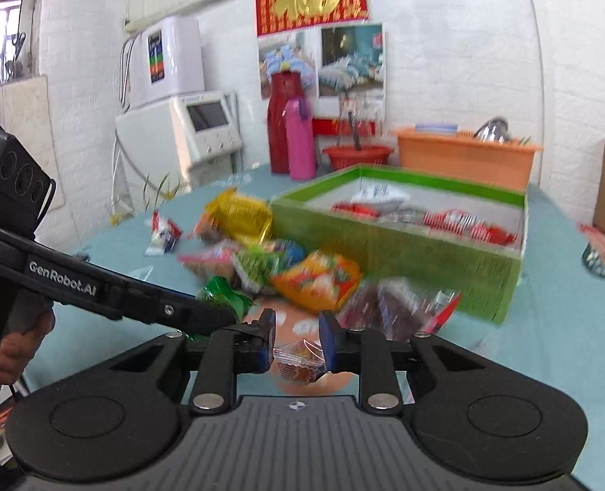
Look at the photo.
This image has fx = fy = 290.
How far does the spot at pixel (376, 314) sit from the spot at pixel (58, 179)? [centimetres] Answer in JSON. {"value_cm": 114.9}
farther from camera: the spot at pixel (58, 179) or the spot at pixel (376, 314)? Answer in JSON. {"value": "spot at pixel (58, 179)"}
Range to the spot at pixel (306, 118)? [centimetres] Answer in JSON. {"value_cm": 63.9}
